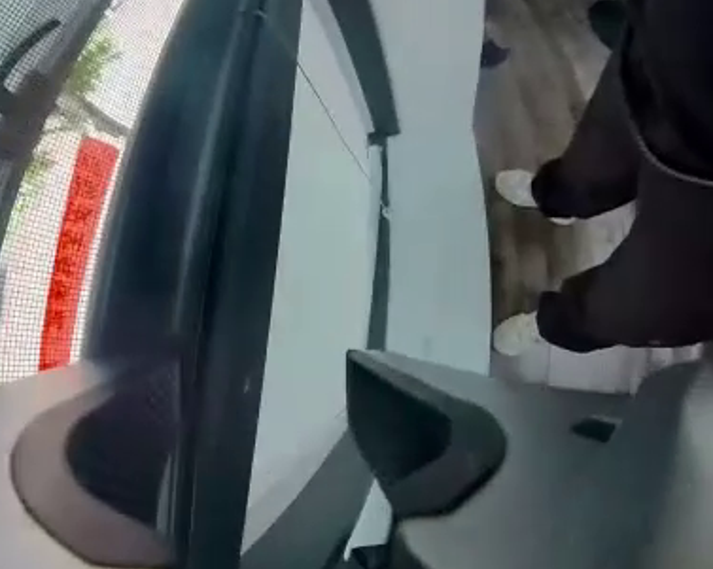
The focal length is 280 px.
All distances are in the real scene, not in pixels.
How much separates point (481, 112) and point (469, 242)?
1.674 feet

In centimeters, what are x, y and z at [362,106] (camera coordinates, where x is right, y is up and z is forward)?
(4.4, 54.1, 78.8)

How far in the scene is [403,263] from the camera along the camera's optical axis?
963mm

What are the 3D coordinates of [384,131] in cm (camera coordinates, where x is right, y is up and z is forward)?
(12.3, 52.5, 92.9)

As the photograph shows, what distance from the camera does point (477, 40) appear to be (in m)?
0.561

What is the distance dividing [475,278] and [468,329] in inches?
5.98

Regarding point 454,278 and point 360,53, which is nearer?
point 360,53

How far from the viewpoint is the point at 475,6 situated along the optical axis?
462 millimetres

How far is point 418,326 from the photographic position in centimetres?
93.6

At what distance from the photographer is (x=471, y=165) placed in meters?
0.922

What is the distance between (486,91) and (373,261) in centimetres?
79.9

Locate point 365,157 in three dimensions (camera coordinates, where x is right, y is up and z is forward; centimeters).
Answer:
(4.8, 42.6, 92.9)

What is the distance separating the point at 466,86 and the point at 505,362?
825 millimetres

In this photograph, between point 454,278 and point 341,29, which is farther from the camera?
point 454,278

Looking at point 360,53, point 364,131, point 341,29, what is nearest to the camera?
point 341,29

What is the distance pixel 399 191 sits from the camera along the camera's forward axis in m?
0.971

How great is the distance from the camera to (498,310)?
37.15 inches

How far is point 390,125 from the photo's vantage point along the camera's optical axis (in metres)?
0.902

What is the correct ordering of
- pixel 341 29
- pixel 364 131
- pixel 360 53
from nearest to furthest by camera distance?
1. pixel 341 29
2. pixel 360 53
3. pixel 364 131

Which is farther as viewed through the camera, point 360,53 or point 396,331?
point 396,331

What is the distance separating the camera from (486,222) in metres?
0.951

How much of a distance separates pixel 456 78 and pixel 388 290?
2.210 ft

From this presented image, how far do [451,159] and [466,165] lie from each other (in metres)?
0.054
